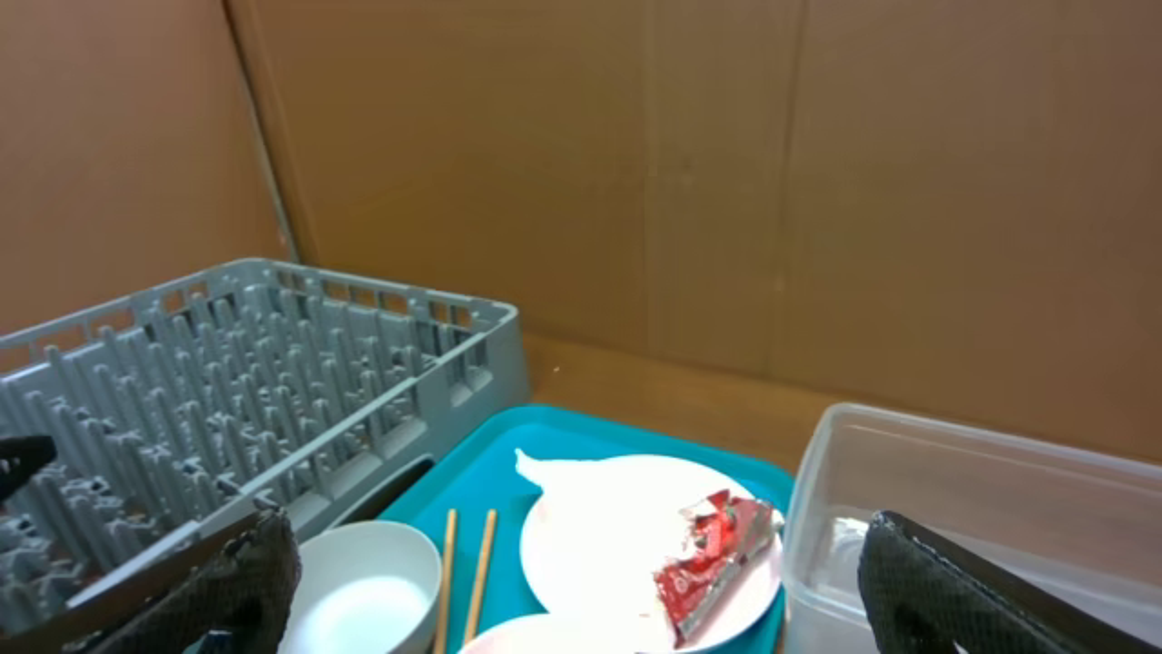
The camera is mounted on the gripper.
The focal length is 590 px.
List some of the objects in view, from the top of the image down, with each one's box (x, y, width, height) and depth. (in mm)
1. gray dish rack: [0, 260, 528, 374]; 582 mm
2. blue tray: [379, 405, 414, 249]; 529 mm
3. clear plastic bin: [784, 405, 378, 249]; 380 mm
4. white napkin: [516, 449, 172, 203]; 467 mm
5. white plate: [521, 456, 260, 198]; 431 mm
6. red snack wrapper: [654, 490, 121, 157]; 416 mm
7. white bowl: [280, 521, 161, 133]; 418 mm

